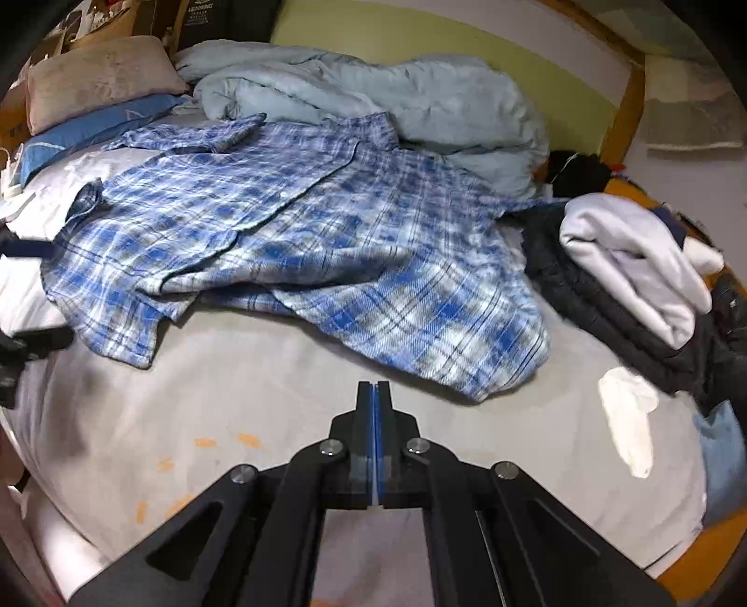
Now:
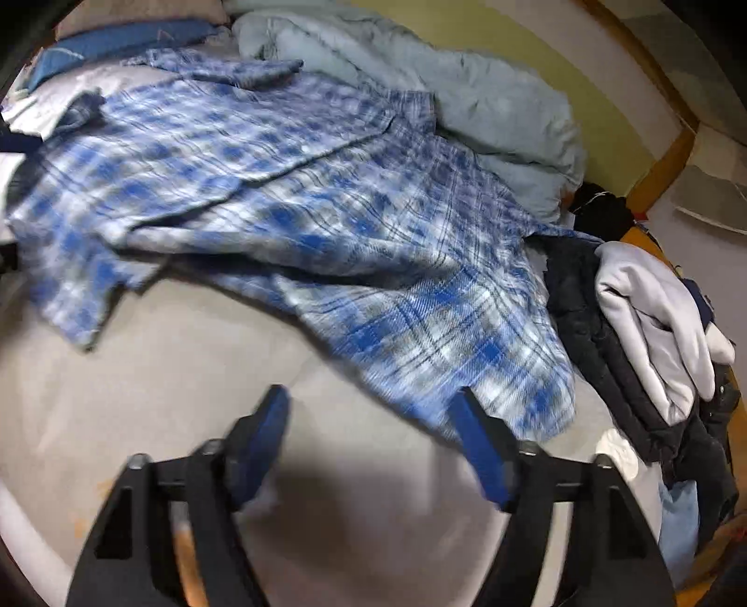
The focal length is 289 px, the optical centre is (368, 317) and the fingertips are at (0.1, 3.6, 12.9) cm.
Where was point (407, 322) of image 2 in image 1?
[373, 302]
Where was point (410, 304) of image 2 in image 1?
[374, 289]
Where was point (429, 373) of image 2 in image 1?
[399, 335]
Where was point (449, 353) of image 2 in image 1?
[414, 318]
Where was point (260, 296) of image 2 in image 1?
[265, 307]
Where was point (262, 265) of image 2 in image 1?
[263, 286]
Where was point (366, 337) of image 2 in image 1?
[343, 318]
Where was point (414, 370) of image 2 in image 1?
[386, 334]
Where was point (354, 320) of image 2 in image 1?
[333, 308]
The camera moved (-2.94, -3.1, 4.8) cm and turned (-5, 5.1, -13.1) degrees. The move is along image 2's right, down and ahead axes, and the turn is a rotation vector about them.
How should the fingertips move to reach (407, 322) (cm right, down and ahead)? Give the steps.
Match in image 1: (373, 302)
Lens distortion: small
Without the rotation = (373, 302) rotated by (5, -5.1, 13.1) degrees = (354, 275)
Disparity in x = 354 - 407 = -53 px
Pixels from centre = 354 - 368 = -14 px
Depth = (focal length * move right - pixels from centre * move ahead) / disparity = (289 * (-2.94) - (-14) * 4.8) / (-53) = (-849.66 - (-67.2)) / (-53) = -782.46 / (-53) = 14.8 cm
Right of the camera = (x - centre x) * depth / focal length = (407 - 368) * 14.8 / 289 = 2.0 cm
Down from the camera = (y - centre y) * depth / focal length = (322 - 317) * 14.8 / 289 = 0.3 cm
From the fingertips = (right, down, depth) - fingertips = (2.0, 0.3, 14.8) - (0.1, 3.6, 12.9) = (1.9, -3.3, 1.9) cm
Between the fingers? no
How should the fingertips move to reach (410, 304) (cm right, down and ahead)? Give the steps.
Match in image 1: (374, 289)
Lens distortion: small
Without the rotation = (374, 289) rotated by (5, -5.1, 13.1) degrees = (358, 263)
Disparity in x = 358 - 410 = -52 px
Pixels from centre = 358 - 368 = -10 px
Depth = (focal length * move right - pixels from centre * move ahead) / disparity = (289 * (-2.94) - (-10) * 4.8) / (-52) = (-849.66 - (-48)) / (-52) = -801.66 / (-52) = 15.4 cm
Right of the camera = (x - centre x) * depth / focal length = (410 - 368) * 15.4 / 289 = 2.2 cm
Down from the camera = (y - centre y) * depth / focal length = (304 - 317) * 15.4 / 289 = -0.7 cm
From the fingertips = (right, down, depth) - fingertips = (2.2, -0.7, 15.4) - (0.1, 3.6, 12.9) = (2.1, -4.3, 2.5) cm
Between the fingers? no
